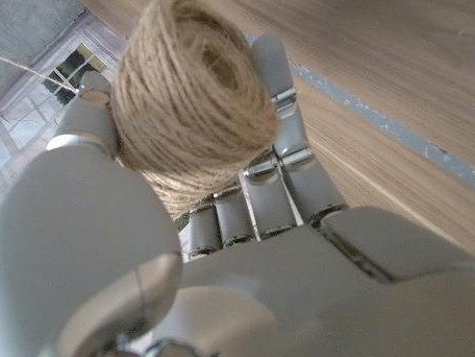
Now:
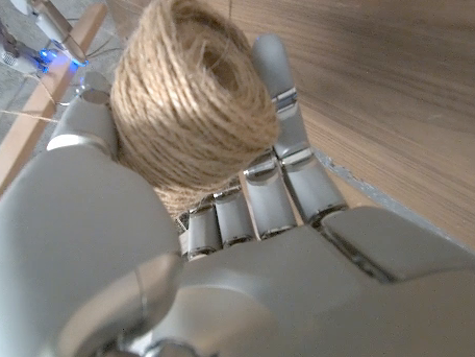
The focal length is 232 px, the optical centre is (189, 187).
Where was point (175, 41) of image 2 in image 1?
moved
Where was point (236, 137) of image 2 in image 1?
moved
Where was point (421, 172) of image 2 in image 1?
[343, 43]
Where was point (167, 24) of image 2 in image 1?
moved
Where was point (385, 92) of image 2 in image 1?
out of view
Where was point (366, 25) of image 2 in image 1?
out of view
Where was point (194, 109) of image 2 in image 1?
moved
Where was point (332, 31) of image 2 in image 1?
out of view
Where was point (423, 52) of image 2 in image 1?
out of view
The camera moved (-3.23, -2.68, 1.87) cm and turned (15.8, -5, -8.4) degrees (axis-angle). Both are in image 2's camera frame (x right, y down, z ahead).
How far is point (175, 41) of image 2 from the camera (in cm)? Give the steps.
In image 1: it moved, so can't triangulate
Depth by eye ≈ 7.6 cm
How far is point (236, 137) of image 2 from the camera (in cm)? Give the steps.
In image 1: it moved, so can't triangulate
Depth by eye ≈ 8.2 cm
